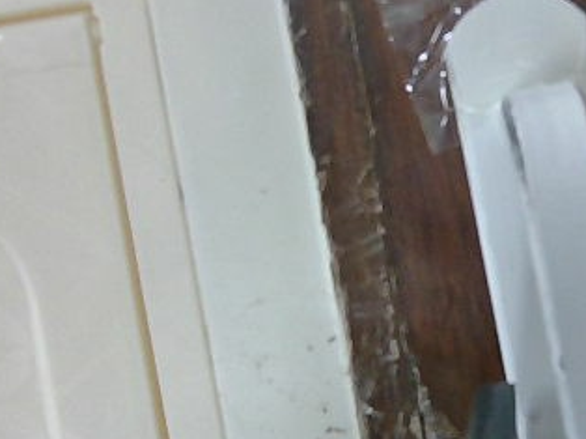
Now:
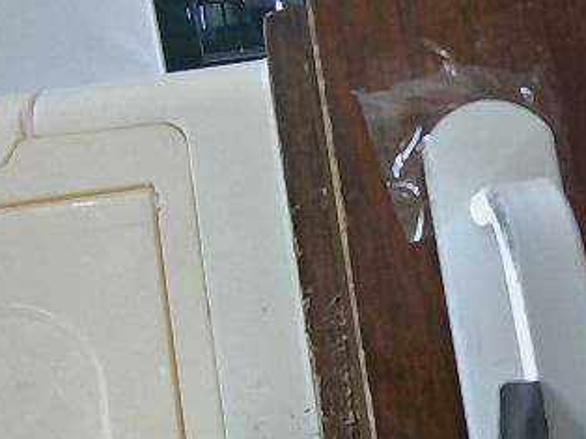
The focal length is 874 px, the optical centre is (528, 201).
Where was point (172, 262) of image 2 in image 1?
[125, 122]
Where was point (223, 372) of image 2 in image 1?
[206, 284]
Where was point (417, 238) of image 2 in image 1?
moved
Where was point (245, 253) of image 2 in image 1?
[230, 107]
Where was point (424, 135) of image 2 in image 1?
moved
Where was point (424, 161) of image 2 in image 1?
moved
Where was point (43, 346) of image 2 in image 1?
out of view
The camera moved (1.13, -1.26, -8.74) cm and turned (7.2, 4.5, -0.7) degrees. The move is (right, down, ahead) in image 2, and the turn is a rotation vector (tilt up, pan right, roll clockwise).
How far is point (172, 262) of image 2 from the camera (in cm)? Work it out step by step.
In image 1: (125, 122)
Lens distortion: small
Without the rotation = (125, 122) rotated by (-7.2, -4.5, 0.7) degrees = (41, 226)
Disparity in x = 41 - 172 = -131 px
Pixels from centre = 41 - 528 = -487 px
Depth = (focal length · move right - pixels from centre · move ahead) / disparity = (874 · 1.13 - (-487) · (-8.74)) / (-131) = (987.62 - 4256.38) / (-131) = -3268.76 / (-131) = 25.0 cm
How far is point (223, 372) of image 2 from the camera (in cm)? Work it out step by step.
In image 1: (206, 284)
Lens distortion: small
Without the rotation = (206, 284) rotated by (-7.2, -4.5, 0.7) degrees = (116, 397)
Disparity in x = 116 - 223 = -107 px
Pixels from centre = 116 - 528 = -412 px
Depth = (focal length · move right - pixels from centre · move ahead) / disparity = (874 · 1.13 - (-412) · (-8.74)) / (-107) = (987.62 - 3600.88) / (-107) = -2613.26 / (-107) = 24.4 cm
